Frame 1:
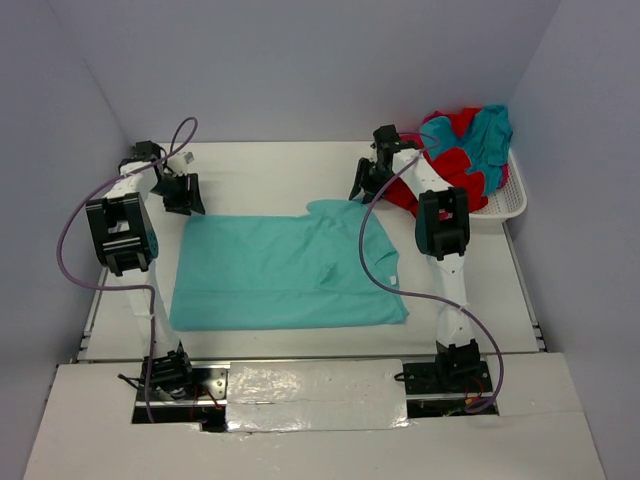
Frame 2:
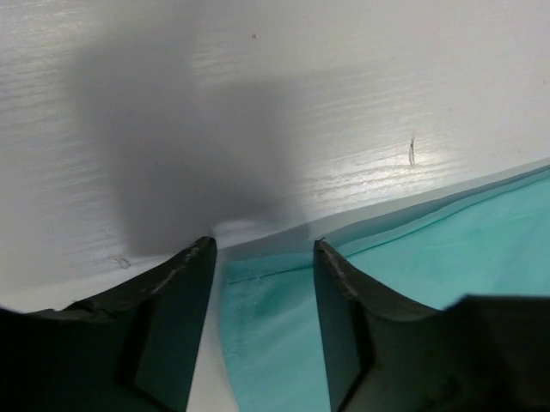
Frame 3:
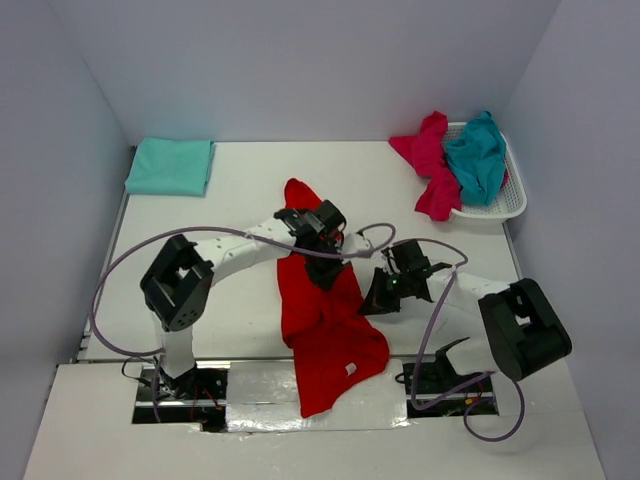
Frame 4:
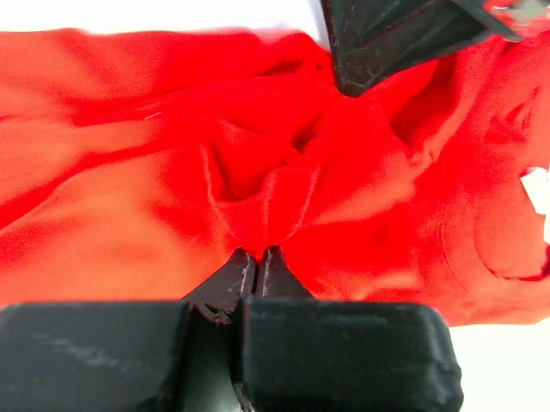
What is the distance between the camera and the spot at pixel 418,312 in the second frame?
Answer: 71 mm.
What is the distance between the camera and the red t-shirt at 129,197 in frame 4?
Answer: 179 mm.
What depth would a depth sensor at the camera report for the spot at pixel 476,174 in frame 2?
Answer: 182 mm.
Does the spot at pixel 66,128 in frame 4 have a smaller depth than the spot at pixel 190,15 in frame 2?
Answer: No.
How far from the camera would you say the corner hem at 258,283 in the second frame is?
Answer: 169 mm.
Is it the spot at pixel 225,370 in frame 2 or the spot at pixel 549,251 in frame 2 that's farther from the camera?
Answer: The spot at pixel 549,251 in frame 2.
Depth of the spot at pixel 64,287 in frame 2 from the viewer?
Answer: 138 mm.
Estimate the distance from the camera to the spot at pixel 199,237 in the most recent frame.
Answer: 189 mm.
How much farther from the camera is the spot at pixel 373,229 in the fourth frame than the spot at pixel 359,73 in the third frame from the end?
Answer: 70 mm.
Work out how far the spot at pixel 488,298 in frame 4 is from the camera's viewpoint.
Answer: 250 mm.
